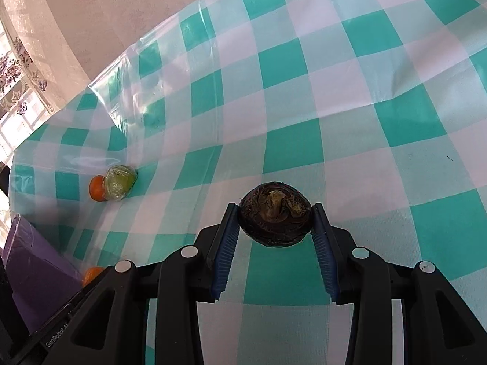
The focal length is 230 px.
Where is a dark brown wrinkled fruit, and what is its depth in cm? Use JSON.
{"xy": [274, 211], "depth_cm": 11.0}
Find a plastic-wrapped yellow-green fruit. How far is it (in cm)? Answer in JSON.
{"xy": [119, 178], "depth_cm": 27.4}
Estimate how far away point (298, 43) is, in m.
0.252
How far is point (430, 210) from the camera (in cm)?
12.1
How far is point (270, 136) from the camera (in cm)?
23.8
